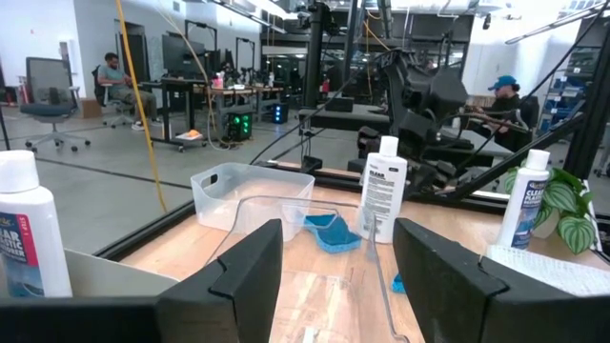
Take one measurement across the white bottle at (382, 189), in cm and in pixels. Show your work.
Physical span ≈ 17.9 cm
Endpoints: (377, 242), (389, 136)
Span in the image = √((389 - 377)² + (242 - 136)²) = 107 px
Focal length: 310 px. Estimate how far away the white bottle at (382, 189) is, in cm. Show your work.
Depth = focal length · physical span / span in the image = 310 · 17.9 / 107 = 51.9 cm
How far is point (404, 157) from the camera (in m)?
0.552
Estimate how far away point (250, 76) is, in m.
5.109
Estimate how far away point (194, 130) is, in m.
4.736
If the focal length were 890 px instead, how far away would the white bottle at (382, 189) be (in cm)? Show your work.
Depth = focal length · physical span / span in the image = 890 · 17.9 / 107 = 148.9 cm
